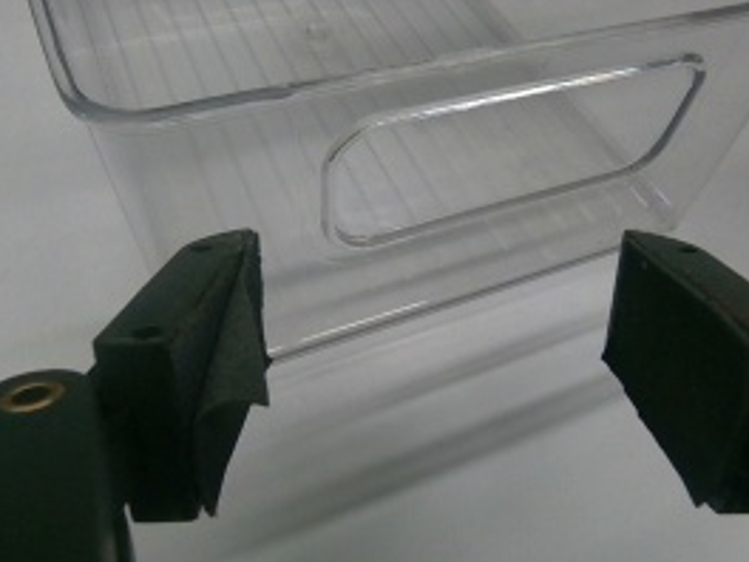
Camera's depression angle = 53°
